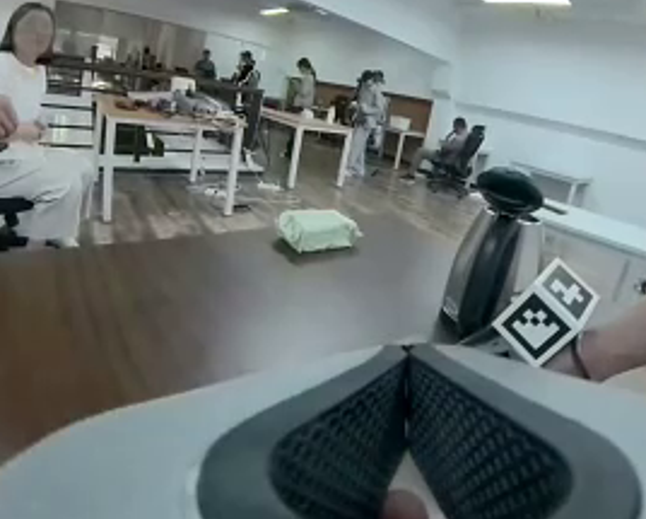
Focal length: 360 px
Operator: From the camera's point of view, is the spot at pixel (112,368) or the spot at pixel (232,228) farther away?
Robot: The spot at pixel (232,228)
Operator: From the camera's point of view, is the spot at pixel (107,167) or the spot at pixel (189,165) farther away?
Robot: The spot at pixel (189,165)
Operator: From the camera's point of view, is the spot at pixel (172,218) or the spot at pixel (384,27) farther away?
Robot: The spot at pixel (384,27)
